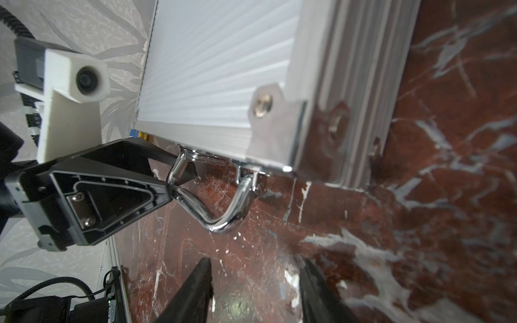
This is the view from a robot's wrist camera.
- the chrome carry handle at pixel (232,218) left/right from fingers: left 1.2 centimeters
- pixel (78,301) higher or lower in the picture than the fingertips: lower
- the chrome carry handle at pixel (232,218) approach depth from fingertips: 1.6 centimeters
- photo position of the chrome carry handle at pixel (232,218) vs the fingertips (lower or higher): higher
